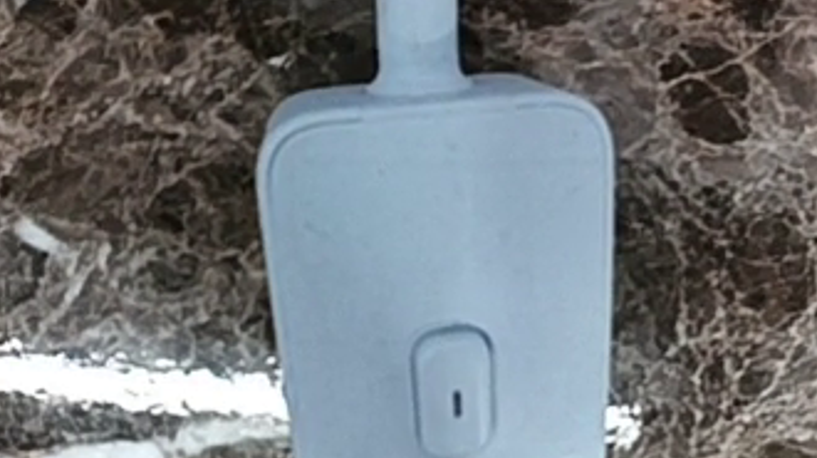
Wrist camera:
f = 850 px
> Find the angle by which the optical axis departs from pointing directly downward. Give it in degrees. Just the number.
21
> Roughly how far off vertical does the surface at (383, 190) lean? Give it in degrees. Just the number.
87
